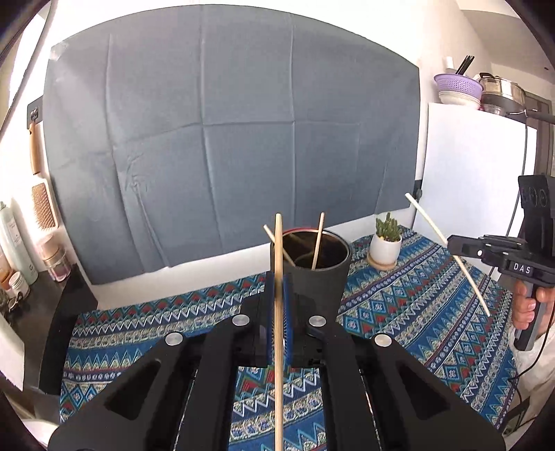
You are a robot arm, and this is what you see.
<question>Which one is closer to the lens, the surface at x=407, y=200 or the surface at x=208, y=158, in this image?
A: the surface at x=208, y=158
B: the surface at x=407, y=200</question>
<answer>A</answer>
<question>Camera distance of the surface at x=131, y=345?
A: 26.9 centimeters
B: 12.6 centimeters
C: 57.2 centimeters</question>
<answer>A</answer>
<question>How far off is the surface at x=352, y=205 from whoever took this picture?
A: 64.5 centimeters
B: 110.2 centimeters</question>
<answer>A</answer>
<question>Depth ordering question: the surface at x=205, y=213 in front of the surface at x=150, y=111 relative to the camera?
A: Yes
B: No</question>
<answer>B</answer>
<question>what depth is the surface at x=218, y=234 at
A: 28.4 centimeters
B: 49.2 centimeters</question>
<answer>B</answer>
